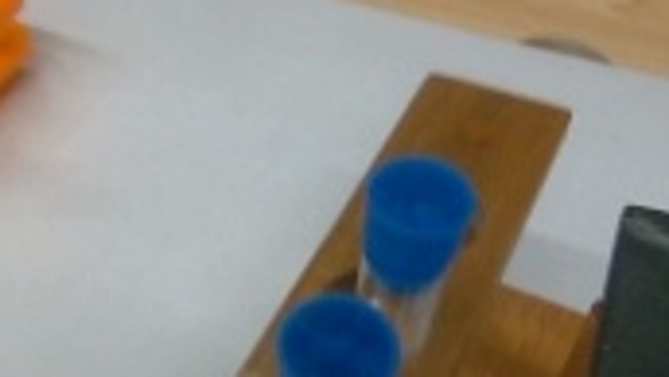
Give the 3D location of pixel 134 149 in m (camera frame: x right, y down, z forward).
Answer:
(-0.078, -0.015, 0.319)

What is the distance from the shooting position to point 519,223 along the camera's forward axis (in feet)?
0.606

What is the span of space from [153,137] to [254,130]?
3.9cm

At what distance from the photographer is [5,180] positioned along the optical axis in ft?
1.005

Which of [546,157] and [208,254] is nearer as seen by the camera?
[546,157]

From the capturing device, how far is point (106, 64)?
35.6cm

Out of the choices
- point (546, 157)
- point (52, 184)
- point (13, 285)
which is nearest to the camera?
point (546, 157)

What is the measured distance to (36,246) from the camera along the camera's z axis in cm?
28.5

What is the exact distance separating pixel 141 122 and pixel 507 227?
18.9 centimetres

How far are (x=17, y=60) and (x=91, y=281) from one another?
0.373 ft

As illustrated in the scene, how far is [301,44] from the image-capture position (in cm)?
36.7

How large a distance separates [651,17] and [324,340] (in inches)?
13.63

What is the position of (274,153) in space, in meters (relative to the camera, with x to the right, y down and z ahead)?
(-0.024, -0.013, 0.320)

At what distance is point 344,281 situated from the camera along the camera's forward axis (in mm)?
172

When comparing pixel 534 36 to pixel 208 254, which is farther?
pixel 534 36

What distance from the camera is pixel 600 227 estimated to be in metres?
0.298

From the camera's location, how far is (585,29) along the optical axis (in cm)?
40.9

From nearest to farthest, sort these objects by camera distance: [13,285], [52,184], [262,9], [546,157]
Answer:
[546,157] < [13,285] < [52,184] < [262,9]

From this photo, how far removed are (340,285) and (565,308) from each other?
0.341 ft

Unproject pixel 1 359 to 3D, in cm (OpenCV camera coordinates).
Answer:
(-10.4, 5.4, 25.1)

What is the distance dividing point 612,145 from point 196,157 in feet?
0.495

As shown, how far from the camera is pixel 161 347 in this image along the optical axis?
0.257 m
